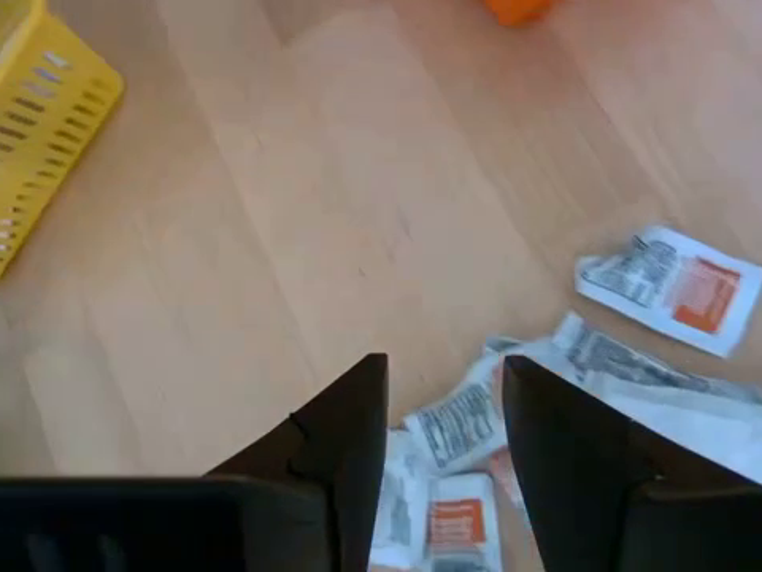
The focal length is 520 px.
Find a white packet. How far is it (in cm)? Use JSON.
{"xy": [677, 285], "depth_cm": 16.8}
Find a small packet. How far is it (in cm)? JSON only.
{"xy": [462, 509], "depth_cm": 17.9}
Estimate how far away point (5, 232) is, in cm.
23.7
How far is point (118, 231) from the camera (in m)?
0.24
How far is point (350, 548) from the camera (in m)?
0.06
